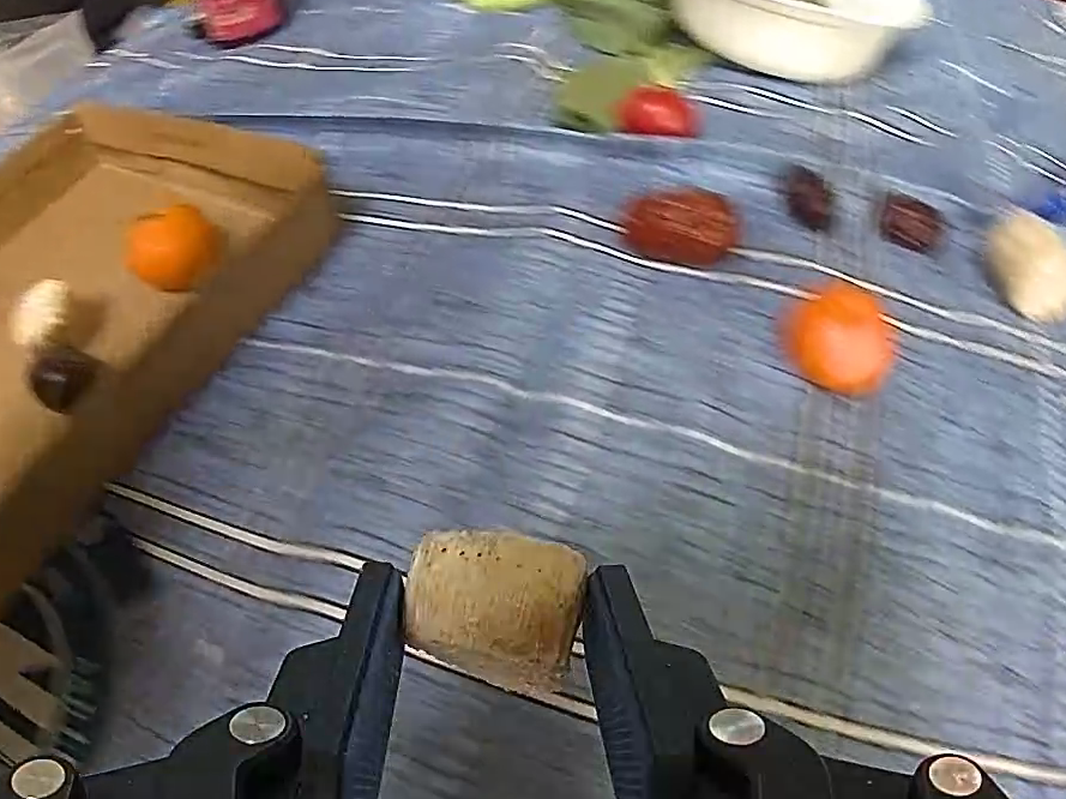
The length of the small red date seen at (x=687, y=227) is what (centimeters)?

4 cm.

